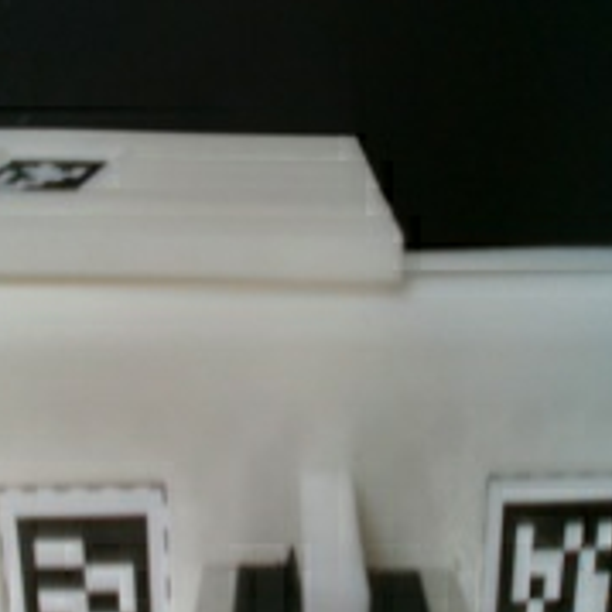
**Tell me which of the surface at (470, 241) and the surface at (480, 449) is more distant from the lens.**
The surface at (470, 241)

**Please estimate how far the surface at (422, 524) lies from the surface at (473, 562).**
~1.2 cm

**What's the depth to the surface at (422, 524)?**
~11.1 cm

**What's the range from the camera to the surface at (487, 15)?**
~12.5 cm

